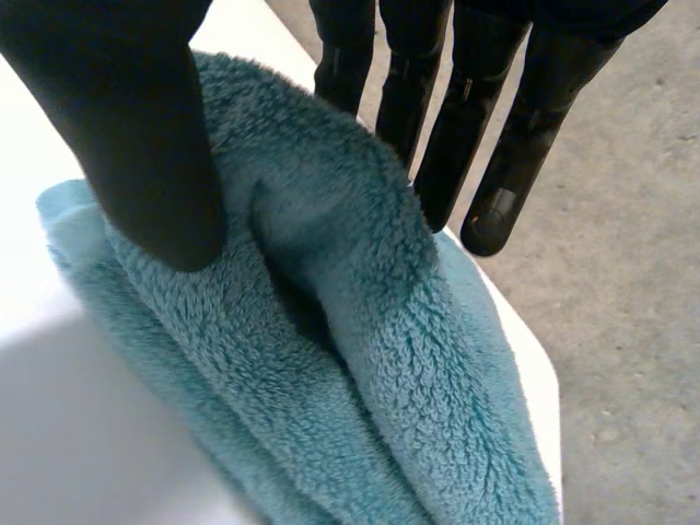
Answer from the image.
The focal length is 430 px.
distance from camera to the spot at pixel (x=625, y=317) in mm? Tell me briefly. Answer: 469 millimeters.
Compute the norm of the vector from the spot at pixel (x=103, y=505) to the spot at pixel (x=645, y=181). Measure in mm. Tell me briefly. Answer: Looks like 505 millimeters.
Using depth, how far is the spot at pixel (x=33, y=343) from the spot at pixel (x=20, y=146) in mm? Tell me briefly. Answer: roughly 84 millimeters
